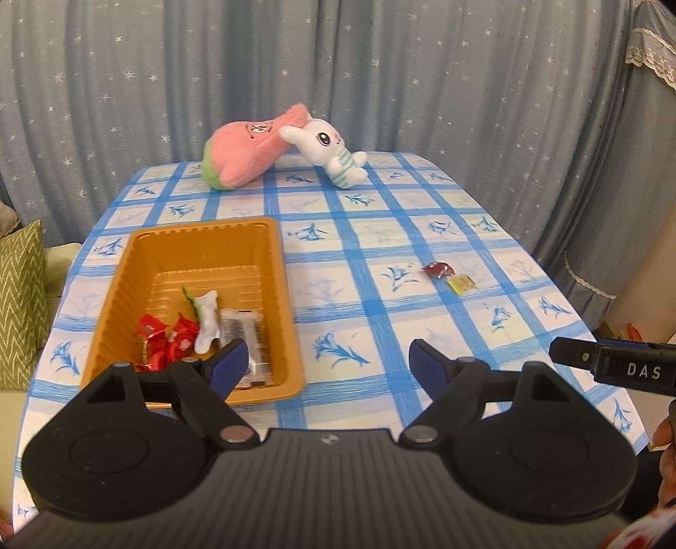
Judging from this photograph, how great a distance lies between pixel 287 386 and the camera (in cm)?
24.5

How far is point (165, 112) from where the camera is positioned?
26.72 inches

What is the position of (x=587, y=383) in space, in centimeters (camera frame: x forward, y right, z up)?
(30.1, 35.5, -16.0)

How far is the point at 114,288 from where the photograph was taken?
1.008 ft

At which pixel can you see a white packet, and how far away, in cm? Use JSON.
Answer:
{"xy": [207, 313], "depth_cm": 34.0}

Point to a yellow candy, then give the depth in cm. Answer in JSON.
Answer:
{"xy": [463, 283], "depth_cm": 43.5}

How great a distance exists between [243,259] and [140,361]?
0.678ft

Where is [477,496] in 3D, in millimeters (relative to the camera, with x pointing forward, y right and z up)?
(40, 26, -40)

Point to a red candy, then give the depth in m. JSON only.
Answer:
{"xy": [438, 269], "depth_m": 0.453}

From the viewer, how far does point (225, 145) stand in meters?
0.559

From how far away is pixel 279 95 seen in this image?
694 millimetres

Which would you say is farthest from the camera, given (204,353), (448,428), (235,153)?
(235,153)

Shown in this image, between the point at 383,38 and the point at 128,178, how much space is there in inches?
31.95

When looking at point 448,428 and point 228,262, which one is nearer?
point 448,428

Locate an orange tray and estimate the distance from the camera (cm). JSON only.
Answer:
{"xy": [203, 230], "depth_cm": 41.4}

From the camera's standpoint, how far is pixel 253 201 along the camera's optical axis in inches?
23.35

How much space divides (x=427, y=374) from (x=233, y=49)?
875mm

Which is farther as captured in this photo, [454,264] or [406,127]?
[406,127]

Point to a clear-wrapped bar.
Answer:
(245, 334)

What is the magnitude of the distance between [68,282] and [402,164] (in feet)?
2.606

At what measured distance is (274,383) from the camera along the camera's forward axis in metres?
0.296

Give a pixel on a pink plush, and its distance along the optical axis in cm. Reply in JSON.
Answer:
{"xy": [245, 152], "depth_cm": 55.9}

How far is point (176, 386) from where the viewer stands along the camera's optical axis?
0.260 ft
